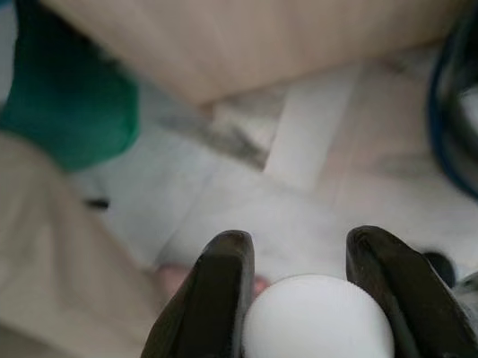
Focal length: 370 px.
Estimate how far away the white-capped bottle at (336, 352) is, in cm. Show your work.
Actual span ≈ 2.6 cm
Endpoints: (243, 352), (394, 352)
Span in the image = 394 - 243 = 151 px
Depth = focal length · actual span / span in the image = 370 · 2.6 / 151 = 6.4 cm
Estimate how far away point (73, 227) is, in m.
0.324
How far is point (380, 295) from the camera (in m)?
0.072
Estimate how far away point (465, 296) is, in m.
0.337
